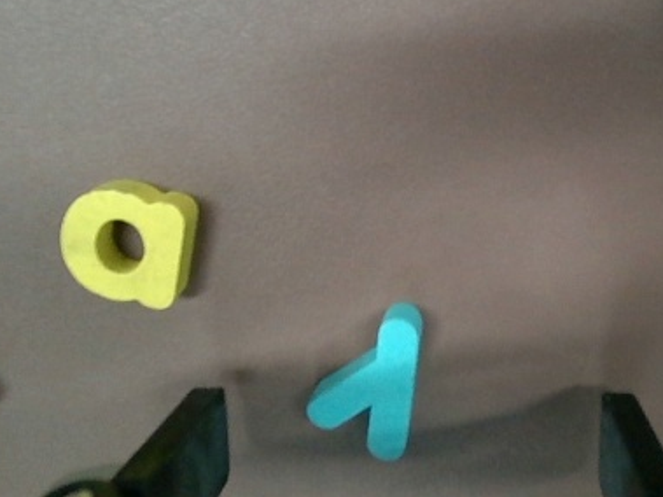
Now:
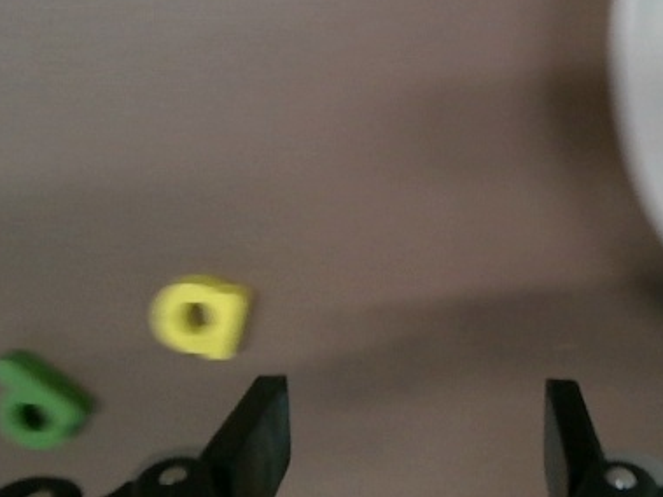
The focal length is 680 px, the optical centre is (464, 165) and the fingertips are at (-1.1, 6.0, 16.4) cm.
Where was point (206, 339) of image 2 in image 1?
[138, 277]
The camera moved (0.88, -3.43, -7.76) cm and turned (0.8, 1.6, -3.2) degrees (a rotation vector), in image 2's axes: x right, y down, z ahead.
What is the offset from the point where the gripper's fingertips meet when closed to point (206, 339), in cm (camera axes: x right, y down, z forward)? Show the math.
In image 1: (138, 277)
Lens distortion: small
With the camera's turn undone = (138, 277) rotated by (-0.8, -1.6, 3.2) degrees = (107, 269)
Parallax in x = 107 - 206 = -99 px
Pixels from centre = 107 - 464 = -357 px
Depth = (focal length * move right - pixels from centre * move ahead) / parallax = (680 * 0.88 - (-357) * (-7.76)) / (-99) = (598.4 - 2770.32) / (-99) = -2171.92 / (-99) = 21.9 cm
Right of the camera = (x - centre x) * depth / focal length = (206 - 464) * 21.9 / 680 = -8.3 cm
Down from the camera = (y - centre y) * depth / focal length = (339 - 165) * 21.9 / 680 = 5.6 cm
From the fingertips = (right, down, depth) - fingertips = (-8.3, 5.6, 21.9) - (-1.1, 6.0, 16.4) = (-7.2, -0.4, 5.5) cm
Between the fingers? no
